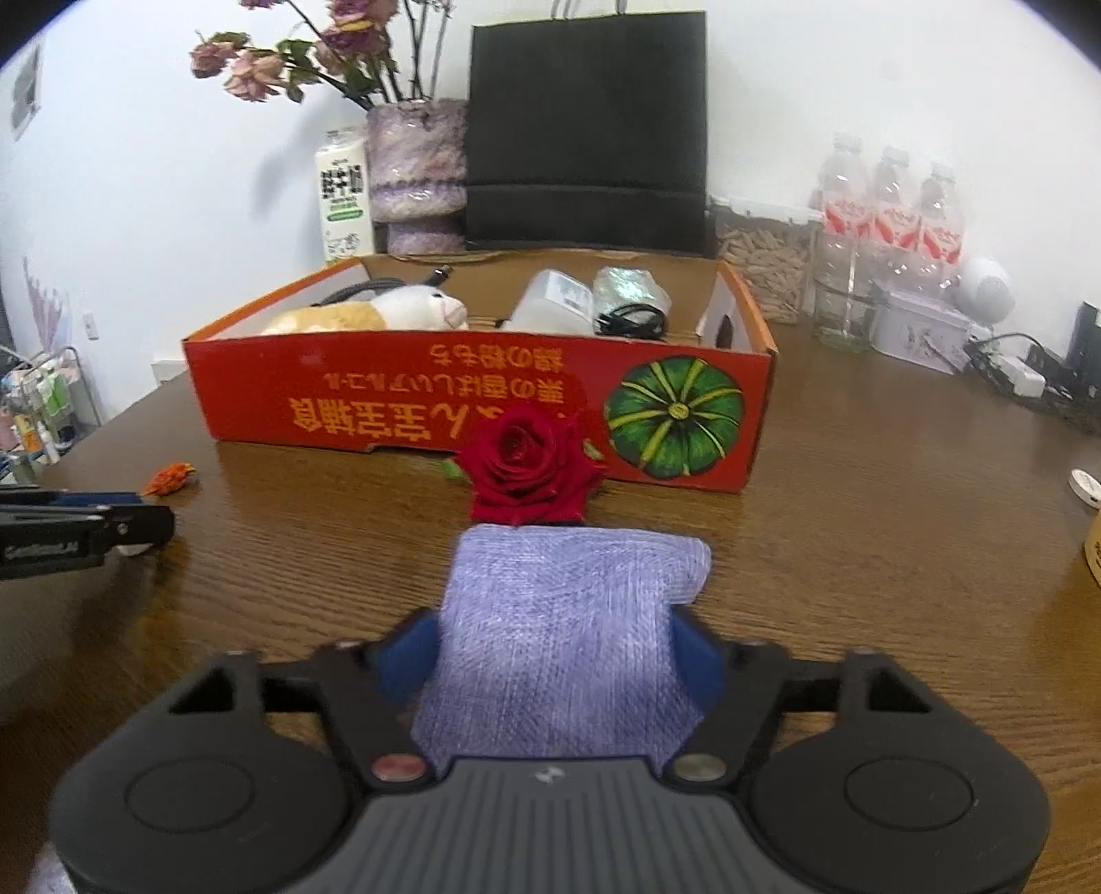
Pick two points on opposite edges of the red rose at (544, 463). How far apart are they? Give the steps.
Real size ~ 5.7 cm
Edges: (459, 465), (599, 463)
Size in pixels = sqrt((599 - 459)**2 + (465 - 463)**2) = 140 px
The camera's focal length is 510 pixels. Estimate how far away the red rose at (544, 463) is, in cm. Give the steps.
Depth = focal length * real size / size in pixels = 510 * 5.7 / 140 = 20.8 cm
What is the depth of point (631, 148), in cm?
41.2
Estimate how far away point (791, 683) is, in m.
0.08
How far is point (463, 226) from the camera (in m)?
0.55
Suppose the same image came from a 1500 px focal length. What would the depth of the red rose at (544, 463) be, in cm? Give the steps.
Depth = focal length * real size / size in pixels = 1500 * 5.7 / 140 = 61.1 cm
